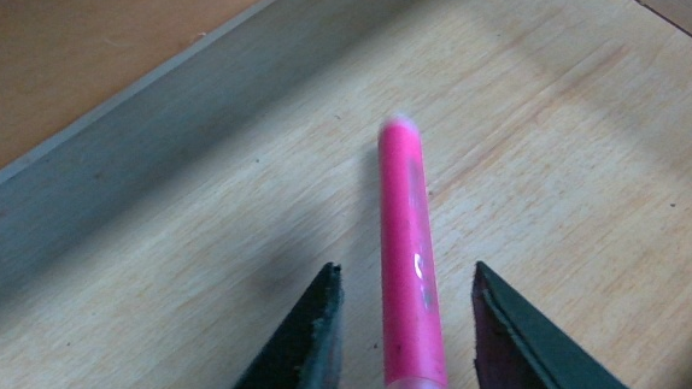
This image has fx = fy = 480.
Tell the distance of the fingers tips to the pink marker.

49 mm

